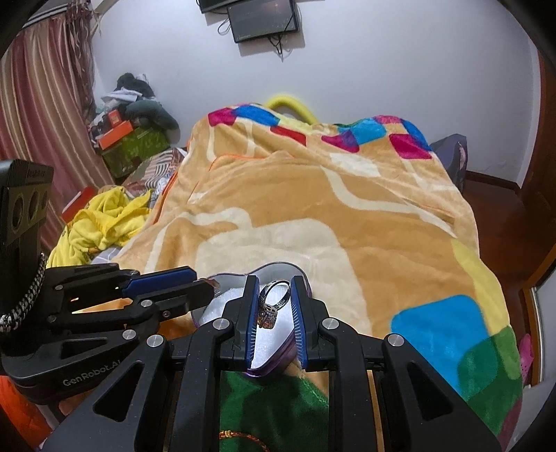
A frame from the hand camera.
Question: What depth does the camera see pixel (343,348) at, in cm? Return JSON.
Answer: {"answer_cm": 6.4}

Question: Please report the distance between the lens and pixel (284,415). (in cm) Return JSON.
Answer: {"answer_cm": 10.8}

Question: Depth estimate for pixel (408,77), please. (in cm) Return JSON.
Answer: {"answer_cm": 84.0}

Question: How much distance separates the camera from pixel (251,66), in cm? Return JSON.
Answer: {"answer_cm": 108.1}

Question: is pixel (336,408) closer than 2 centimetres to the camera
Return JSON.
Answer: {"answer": false}

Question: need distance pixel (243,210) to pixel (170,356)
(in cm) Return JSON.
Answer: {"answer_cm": 23.0}

